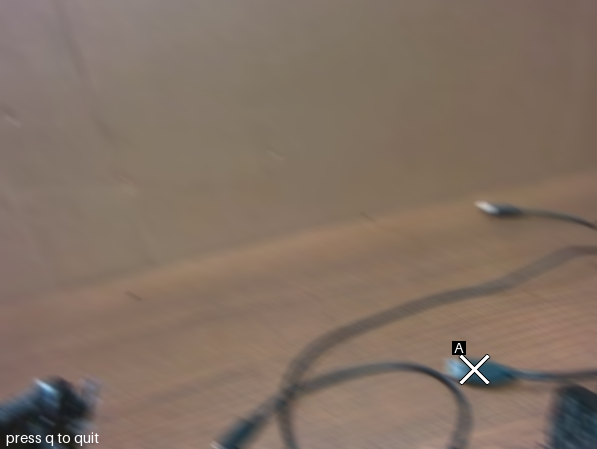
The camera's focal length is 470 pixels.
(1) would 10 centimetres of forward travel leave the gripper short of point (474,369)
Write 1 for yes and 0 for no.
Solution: 1
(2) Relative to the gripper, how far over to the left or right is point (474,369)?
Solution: Right by 10.8 centimetres.
